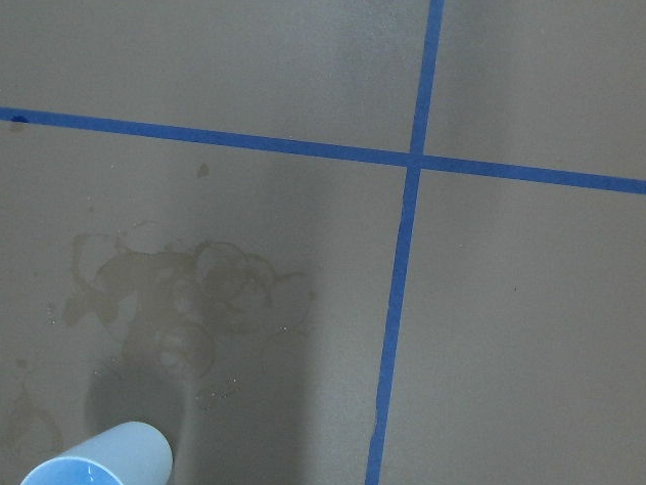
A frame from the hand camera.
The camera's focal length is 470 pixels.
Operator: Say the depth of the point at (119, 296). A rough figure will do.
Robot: 359 millimeters
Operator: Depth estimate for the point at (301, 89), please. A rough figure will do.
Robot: 349 millimeters
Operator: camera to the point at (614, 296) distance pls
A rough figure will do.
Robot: 335 millimeters
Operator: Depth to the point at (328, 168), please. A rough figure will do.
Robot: 348 millimeters
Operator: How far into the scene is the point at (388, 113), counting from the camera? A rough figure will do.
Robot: 345 millimeters
